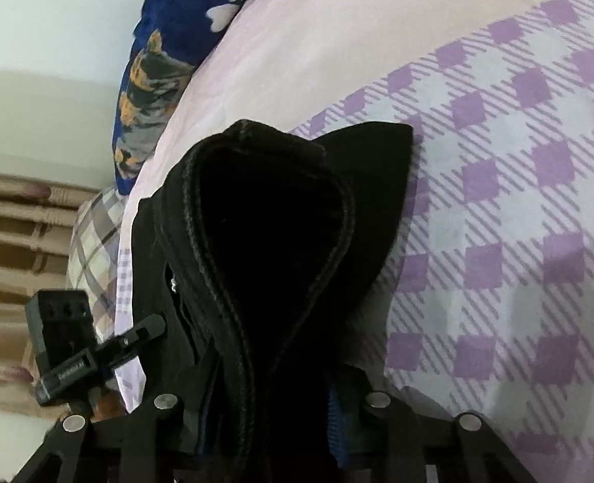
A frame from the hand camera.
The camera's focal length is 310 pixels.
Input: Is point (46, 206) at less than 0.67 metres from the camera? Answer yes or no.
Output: No
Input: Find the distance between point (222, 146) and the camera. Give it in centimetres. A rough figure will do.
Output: 7 centimetres
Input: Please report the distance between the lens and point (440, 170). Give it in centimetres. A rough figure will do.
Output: 9 centimetres
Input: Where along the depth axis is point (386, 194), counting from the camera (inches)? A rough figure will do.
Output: 4 inches
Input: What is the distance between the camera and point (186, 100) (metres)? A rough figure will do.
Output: 0.41 metres
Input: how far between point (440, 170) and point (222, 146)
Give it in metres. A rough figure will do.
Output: 0.07 metres
